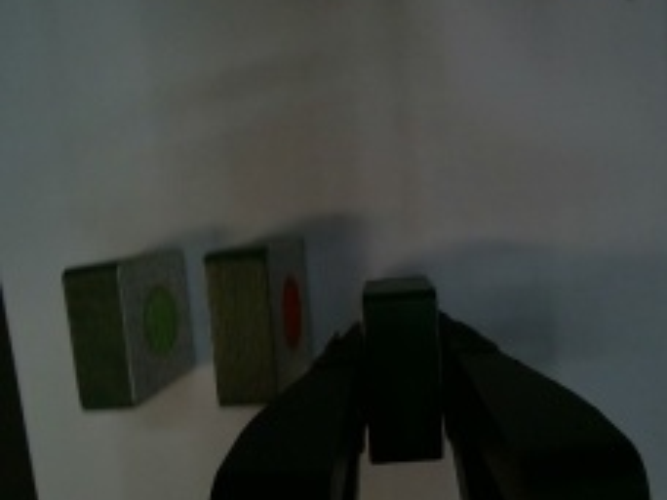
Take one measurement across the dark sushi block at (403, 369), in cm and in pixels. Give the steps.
True size: about 1.7 cm
Edges: (368, 371), (441, 368)
Size in pixels = sqrt((441 - 368)^2 + (371 - 368)^2) = 73 px
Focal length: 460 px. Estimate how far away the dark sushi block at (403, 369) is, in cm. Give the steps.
Depth = focal length * true size / size in pixels = 460 * 1.7 / 73 = 10.7 cm
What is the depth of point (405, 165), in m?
0.164
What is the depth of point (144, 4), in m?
0.173
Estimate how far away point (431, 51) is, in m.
0.159
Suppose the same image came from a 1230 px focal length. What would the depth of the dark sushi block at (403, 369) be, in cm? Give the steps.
Depth = focal length * true size / size in pixels = 1230 * 1.7 / 73 = 28.6 cm
